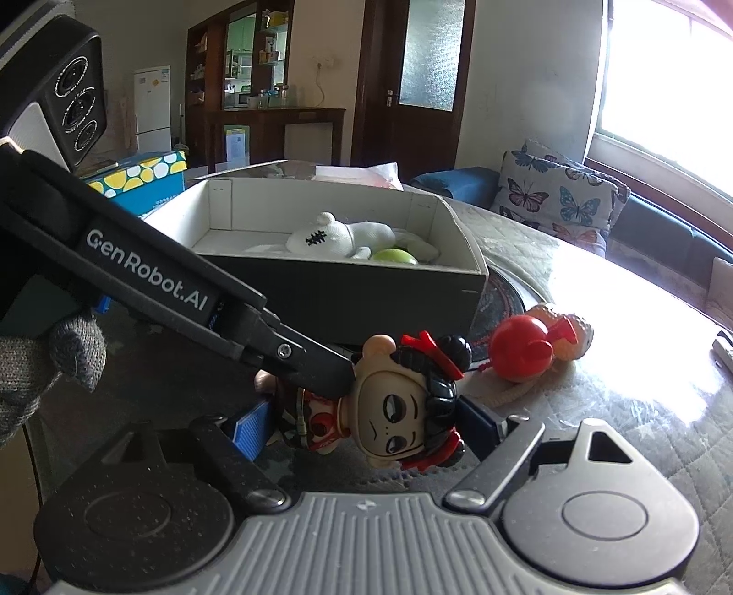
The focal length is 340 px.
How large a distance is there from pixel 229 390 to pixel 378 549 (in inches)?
7.09

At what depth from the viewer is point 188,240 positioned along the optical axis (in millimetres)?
323

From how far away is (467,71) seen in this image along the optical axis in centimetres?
153.0

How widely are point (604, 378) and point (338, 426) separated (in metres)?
0.241

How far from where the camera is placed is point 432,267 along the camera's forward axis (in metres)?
0.208

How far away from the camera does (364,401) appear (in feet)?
0.381

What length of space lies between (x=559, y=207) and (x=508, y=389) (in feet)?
4.624

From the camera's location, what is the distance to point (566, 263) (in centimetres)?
42.1

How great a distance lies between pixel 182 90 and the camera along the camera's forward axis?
3.172m

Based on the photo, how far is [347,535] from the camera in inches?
1.88

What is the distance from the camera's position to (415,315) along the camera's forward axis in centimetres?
22.6

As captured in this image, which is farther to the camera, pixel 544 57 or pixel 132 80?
pixel 132 80

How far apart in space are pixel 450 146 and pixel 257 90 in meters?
2.034

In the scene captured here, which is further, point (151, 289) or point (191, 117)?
point (191, 117)

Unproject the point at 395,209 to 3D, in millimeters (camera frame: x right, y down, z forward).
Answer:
(32, -120, 361)

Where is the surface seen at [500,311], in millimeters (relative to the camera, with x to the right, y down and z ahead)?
(128, -7, 308)

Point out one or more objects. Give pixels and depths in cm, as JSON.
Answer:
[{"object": "blue dotted box", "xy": [142, 179], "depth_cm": 38.7}, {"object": "doll", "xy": [394, 412], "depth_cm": 11.5}, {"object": "orange toy", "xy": [571, 337], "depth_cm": 19.9}]

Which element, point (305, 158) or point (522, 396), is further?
point (305, 158)
